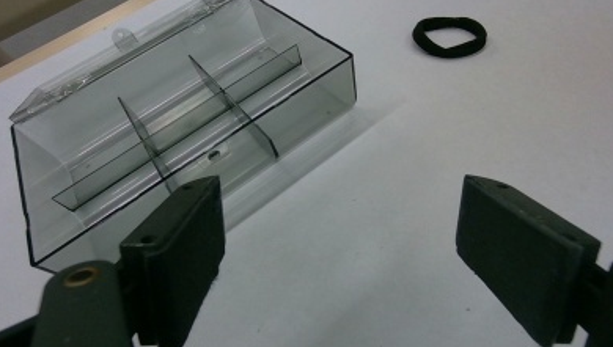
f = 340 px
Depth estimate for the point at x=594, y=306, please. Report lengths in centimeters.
6.1 cm
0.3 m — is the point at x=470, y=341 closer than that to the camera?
Yep
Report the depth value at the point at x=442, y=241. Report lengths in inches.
6.6 in
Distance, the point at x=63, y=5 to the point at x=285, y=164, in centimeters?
151.3 cm
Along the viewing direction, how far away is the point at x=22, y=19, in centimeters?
123.3 cm
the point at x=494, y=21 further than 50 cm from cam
Nope
